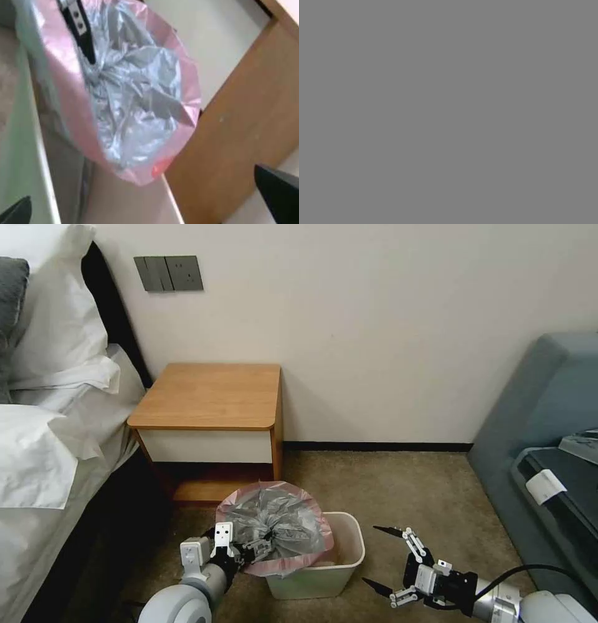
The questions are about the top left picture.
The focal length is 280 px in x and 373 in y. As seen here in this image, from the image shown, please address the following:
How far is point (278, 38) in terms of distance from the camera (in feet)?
1.487

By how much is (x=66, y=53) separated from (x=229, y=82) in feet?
1.060

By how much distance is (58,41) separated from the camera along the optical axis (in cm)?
21.8

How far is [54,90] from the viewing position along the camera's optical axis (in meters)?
0.216

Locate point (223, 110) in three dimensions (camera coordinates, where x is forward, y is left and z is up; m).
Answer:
(0.505, -0.128, 0.001)

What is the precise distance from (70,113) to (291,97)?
47.6cm

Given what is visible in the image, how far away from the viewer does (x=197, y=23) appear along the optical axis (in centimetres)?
53.7

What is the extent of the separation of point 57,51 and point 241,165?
52.5 centimetres

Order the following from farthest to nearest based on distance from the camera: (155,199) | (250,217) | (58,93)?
(250,217), (155,199), (58,93)

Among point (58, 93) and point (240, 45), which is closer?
point (58, 93)

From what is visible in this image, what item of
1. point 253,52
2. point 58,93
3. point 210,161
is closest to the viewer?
point 58,93

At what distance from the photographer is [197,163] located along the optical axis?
0.568 metres

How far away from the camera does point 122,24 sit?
15.99 inches

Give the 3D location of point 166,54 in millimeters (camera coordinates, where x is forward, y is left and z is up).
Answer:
(380, -22, 56)

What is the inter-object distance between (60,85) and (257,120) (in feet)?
1.462

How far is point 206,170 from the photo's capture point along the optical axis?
0.597m

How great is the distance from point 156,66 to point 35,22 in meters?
0.185

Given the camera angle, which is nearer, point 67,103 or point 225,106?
point 67,103

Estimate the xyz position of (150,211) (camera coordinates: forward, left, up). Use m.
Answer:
(0.309, 0.000, -0.085)

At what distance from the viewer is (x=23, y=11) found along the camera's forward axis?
223 millimetres

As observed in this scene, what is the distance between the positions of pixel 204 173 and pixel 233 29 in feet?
0.769

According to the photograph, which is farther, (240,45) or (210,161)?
(210,161)

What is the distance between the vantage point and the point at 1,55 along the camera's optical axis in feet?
2.294
